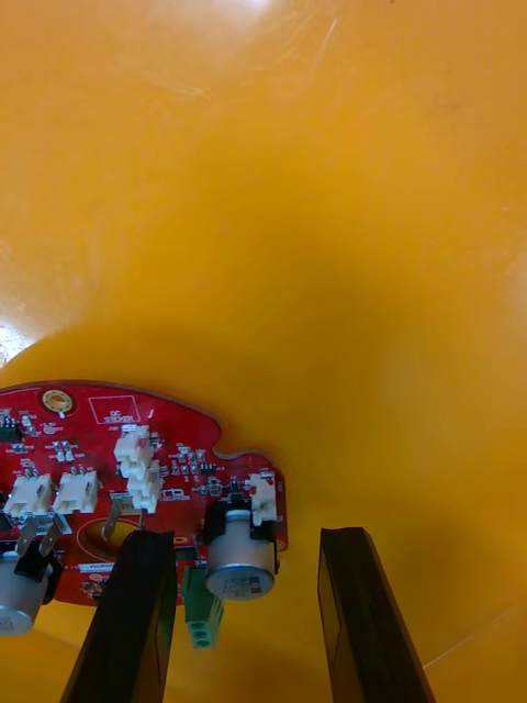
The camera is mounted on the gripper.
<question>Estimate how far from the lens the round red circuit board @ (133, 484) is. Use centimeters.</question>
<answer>Close to 9.2 cm.</answer>
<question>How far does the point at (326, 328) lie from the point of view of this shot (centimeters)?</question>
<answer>It's roughly 9.8 cm from the lens.</answer>
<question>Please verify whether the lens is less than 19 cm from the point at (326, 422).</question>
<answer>Yes</answer>
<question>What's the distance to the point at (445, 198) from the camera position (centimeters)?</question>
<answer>About 8.7 cm from the camera.</answer>
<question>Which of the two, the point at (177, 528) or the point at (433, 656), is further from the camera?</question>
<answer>It's the point at (433, 656).</answer>
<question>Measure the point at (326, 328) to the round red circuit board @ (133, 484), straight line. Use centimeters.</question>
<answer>Somewhere around 5.4 cm.</answer>
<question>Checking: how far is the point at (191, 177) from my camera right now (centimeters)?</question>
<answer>It's 8.5 cm away.</answer>
